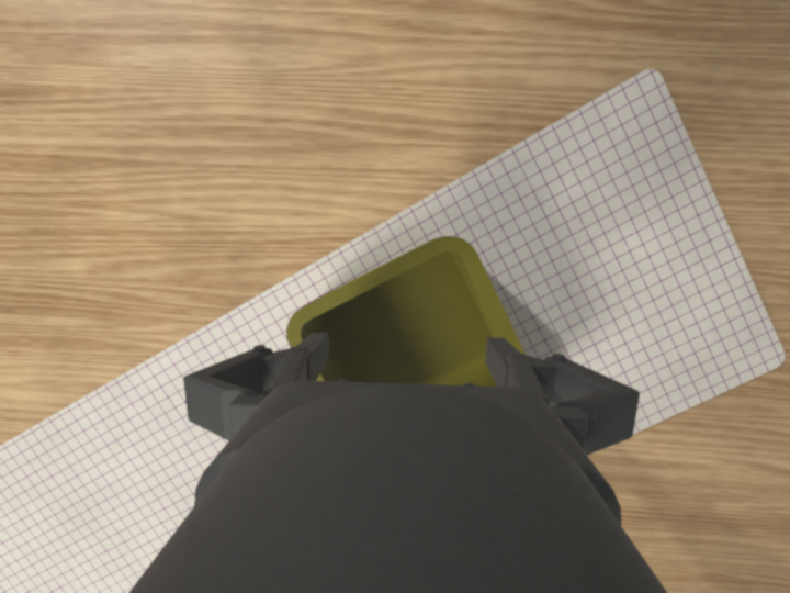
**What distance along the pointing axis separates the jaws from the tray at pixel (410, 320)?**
6.5 centimetres

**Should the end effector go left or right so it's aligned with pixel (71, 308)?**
left

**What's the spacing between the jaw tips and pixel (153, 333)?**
19.0 centimetres

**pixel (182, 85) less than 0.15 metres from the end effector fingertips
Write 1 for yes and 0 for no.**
0

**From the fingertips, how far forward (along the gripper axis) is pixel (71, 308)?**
7.2 centimetres

